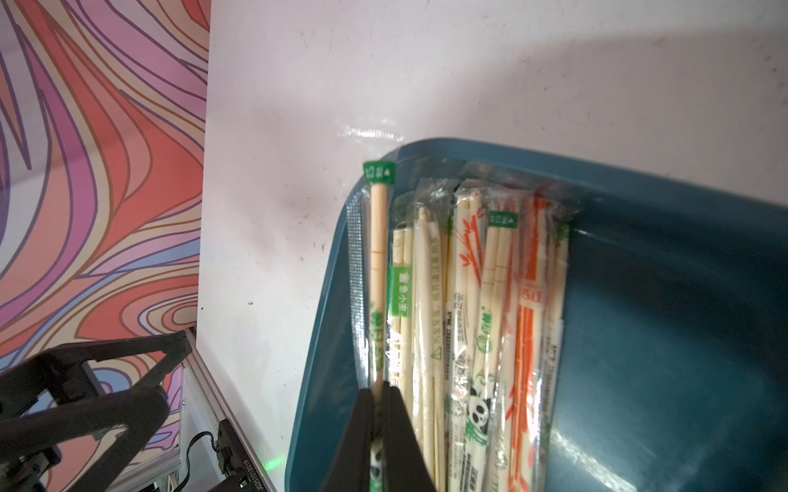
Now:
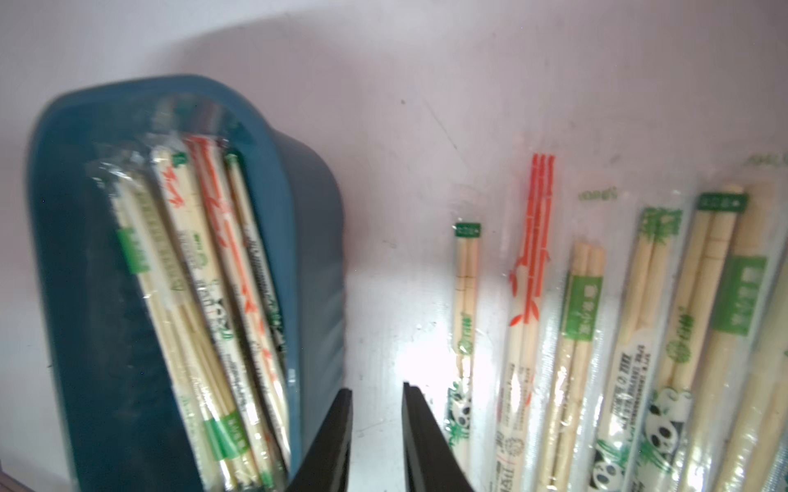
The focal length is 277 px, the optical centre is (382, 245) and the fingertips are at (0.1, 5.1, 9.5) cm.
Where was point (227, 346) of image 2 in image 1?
[473, 447]
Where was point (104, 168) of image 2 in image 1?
[406, 200]
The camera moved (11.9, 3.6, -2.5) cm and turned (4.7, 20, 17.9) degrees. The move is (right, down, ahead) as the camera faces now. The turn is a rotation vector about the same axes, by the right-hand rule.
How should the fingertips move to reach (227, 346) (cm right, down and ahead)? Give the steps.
Same point in image 1: (473, 447)
Lens distortion: small
Corrected for the turn = (473, 447) rotated by (-4.7, -20, -17.9) degrees = (435, 441)
Disparity in x = 435 − 227 = 208 px
Pixels from centre = 435 − 382 = 53 px
Depth = (focal length × move right − pixels from centre × move ahead) / disparity = (277 × 11.9 − 53 × (-2.5)) / 208 = (3296.3 − (-132.5)) / 208 = 3428.8 / 208 = 16.5 cm
Right of the camera ≈ -9.2 cm
Down from the camera ≈ 5.6 cm
From the fingertips = (right, down, depth) − fingertips = (-9.2, 5.6, 16.5) − (0.1, 5.1, 9.5) = (-9.3, 0.5, 7.0) cm
Between the fingers? no
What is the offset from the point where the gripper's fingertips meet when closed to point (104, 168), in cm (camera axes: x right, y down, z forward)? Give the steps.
Same point in image 1: (406, 200)
Lens distortion: small
Corrected for the turn = (406, 200) rotated by (-4.7, -20, -17.9) degrees = (297, 232)
Disparity in x = 297 − 104 = 193 px
Pixels from centre = 297 − 382 = -85 px
Depth = (focal length × move right − pixels from centre × move ahead) / disparity = (277 × 11.9 − (-85) × (-2.5)) / 193 = (3296.3 − 212.5) / 193 = 3083.8 / 193 = 16.0 cm
Right of the camera ≈ -16.1 cm
Down from the camera ≈ -4.2 cm
From the fingertips = (right, down, depth) − fingertips = (-16.1, -4.2, 16.0) − (0.1, 5.1, 9.5) = (-16.2, -9.3, 6.5) cm
Between the fingers? no
